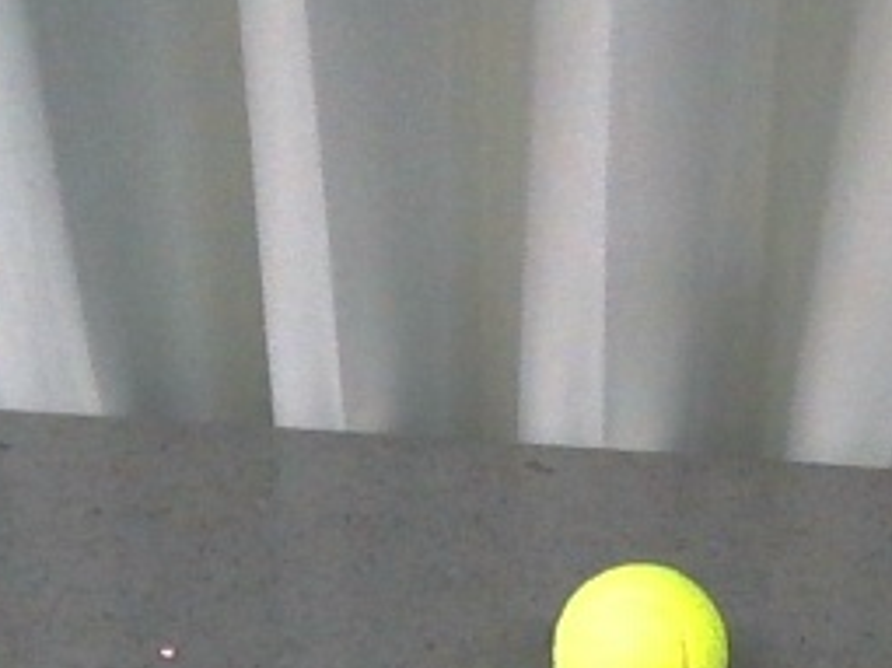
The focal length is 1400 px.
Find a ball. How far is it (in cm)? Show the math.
Pixel: (638, 631)
Endpoints: (554, 652), (725, 652)
Size in the image = 725 - 554 = 171 px
True size ≈ 6.6 cm
Distance = focal length × true size / size in the image = 1400 × 6.6 / 171 = 54.0 cm
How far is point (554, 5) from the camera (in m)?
0.643
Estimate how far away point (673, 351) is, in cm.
74.3
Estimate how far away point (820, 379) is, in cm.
74.3
